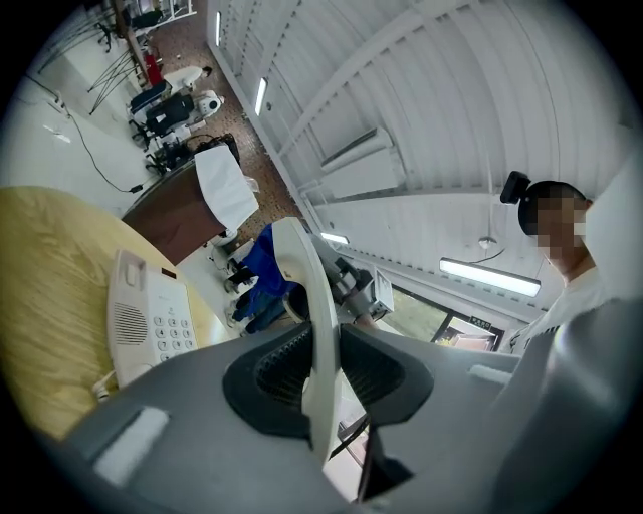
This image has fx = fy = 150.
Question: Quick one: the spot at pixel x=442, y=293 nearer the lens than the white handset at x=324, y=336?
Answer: no

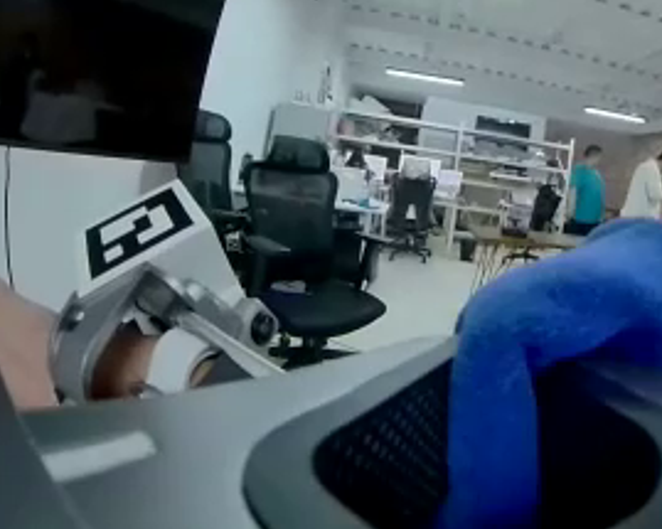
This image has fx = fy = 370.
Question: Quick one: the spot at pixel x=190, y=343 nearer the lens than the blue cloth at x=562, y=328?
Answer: no

